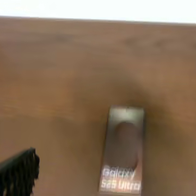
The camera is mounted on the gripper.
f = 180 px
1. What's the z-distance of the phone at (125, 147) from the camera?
Approximately 34.2 centimeters
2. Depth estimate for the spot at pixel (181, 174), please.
Approximately 30.2 centimeters
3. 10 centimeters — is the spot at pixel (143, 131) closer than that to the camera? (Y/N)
N
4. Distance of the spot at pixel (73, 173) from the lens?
Approximately 33.6 centimeters
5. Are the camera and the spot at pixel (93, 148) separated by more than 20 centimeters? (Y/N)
Y
